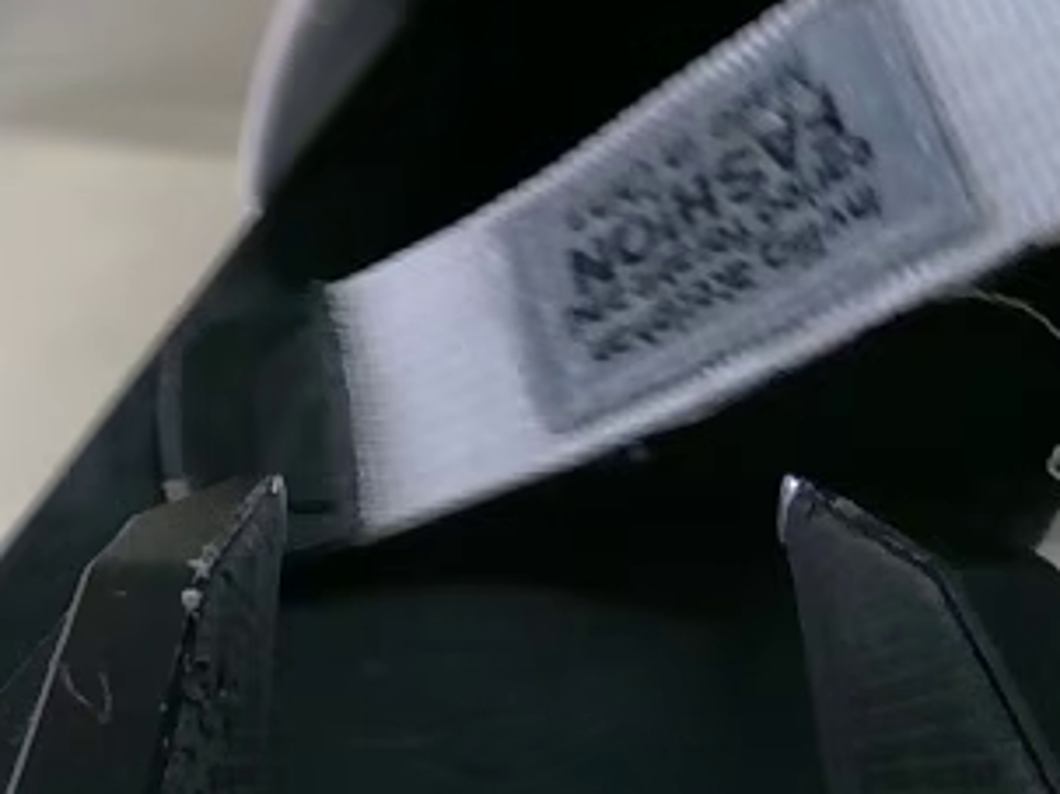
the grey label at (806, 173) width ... 2.0 centimeters
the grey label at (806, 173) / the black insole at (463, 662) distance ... 4.3 centimeters
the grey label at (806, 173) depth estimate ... 9.8 centimeters
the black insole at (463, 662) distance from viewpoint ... 10.0 centimeters
